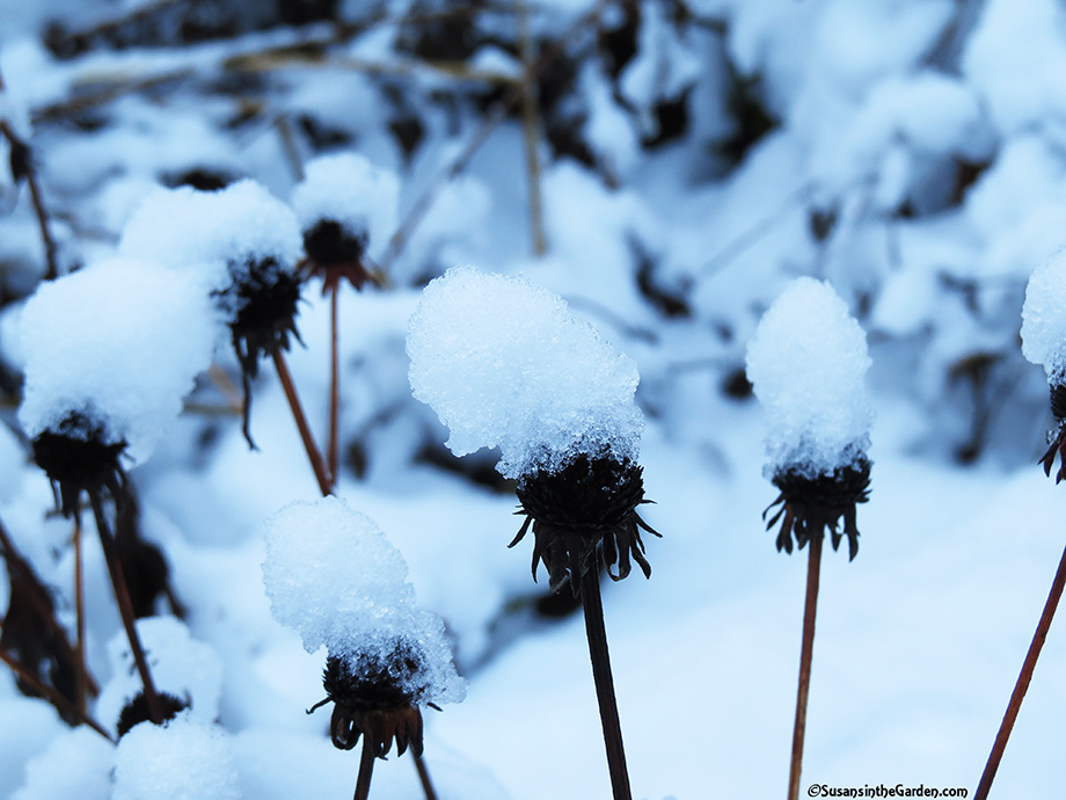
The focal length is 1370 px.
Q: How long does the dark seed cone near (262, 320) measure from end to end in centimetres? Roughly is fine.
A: 5 cm
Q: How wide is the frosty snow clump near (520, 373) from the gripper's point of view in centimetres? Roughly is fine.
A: 3 cm
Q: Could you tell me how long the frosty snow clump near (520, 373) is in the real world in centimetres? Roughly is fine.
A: 5 cm
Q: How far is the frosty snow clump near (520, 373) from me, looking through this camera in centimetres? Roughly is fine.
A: 25 cm
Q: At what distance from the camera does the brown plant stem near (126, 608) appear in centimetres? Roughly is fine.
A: 31 cm
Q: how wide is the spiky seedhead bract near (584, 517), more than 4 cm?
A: no
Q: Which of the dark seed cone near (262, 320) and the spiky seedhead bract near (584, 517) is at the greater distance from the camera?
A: the dark seed cone
